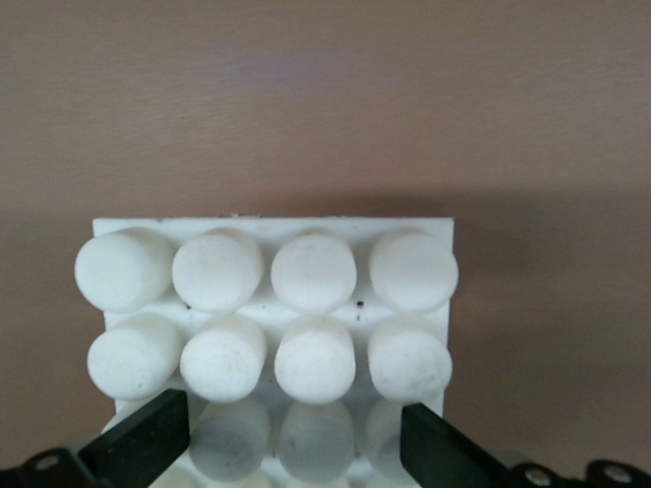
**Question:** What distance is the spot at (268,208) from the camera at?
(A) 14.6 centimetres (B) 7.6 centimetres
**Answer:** A

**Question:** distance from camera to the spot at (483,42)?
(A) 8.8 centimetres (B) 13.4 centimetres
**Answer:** B

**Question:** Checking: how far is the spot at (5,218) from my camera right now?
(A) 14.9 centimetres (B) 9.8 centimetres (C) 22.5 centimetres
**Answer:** A

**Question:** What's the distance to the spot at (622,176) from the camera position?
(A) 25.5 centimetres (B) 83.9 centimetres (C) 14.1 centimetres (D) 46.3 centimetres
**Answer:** C

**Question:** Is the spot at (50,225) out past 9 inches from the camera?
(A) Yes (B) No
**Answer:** B

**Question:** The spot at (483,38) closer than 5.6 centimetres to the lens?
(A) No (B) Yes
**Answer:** A

